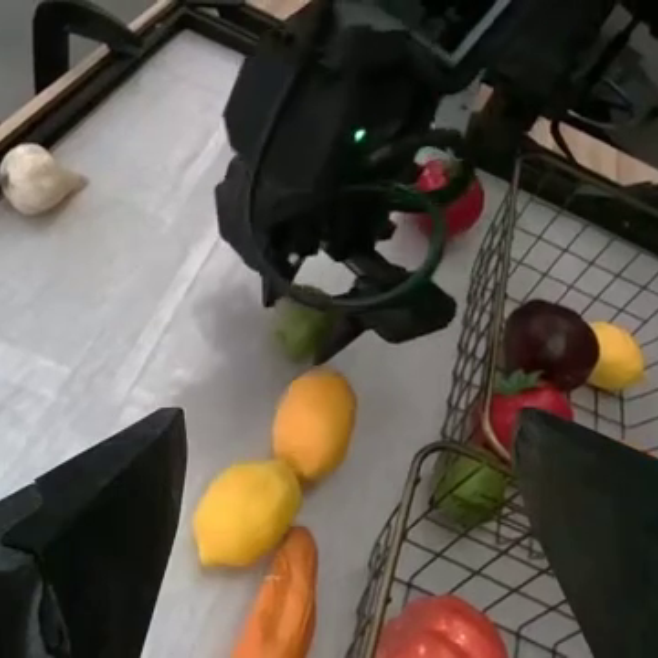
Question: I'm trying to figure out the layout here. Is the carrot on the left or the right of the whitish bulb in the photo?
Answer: right

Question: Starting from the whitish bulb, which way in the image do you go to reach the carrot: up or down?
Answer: down

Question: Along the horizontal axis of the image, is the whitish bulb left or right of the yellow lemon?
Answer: left

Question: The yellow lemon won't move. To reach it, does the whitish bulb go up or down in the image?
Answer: down

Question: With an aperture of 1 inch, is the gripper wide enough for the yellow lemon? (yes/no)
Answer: no

